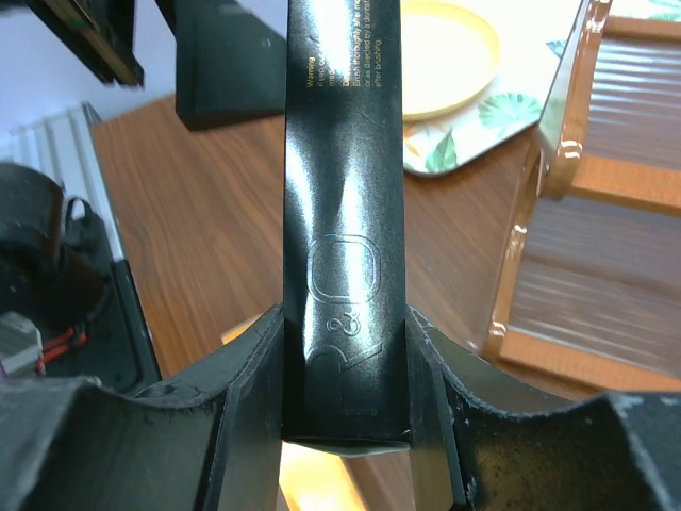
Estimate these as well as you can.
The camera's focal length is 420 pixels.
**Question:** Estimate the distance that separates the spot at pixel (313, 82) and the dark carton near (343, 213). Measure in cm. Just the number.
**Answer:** 4.7

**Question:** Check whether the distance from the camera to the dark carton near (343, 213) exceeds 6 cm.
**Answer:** yes

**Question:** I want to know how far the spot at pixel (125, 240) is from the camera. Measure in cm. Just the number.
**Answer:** 41.1

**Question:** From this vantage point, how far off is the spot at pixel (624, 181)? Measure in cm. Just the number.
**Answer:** 19.1

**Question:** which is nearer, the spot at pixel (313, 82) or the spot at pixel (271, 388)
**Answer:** spot at pixel (271, 388)

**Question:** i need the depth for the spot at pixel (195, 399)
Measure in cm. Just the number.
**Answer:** 6.5

